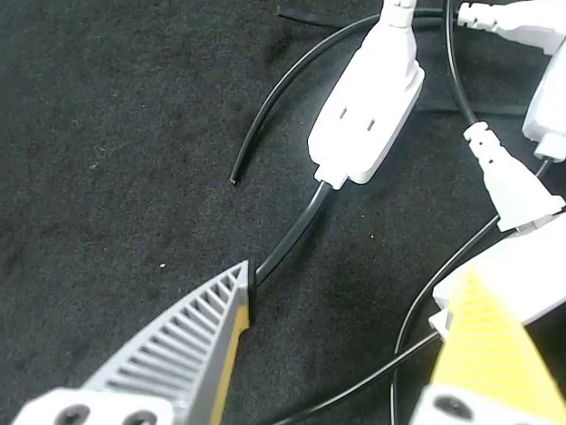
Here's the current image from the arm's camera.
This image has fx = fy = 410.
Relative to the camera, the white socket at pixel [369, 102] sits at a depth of 0.16 m.
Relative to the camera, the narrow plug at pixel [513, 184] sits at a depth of 0.14 m.
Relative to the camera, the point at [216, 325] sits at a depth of 0.10 m.
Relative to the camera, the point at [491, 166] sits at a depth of 0.15 m.
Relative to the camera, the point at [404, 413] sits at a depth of 0.15 m.
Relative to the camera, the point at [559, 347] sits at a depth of 0.15 m.
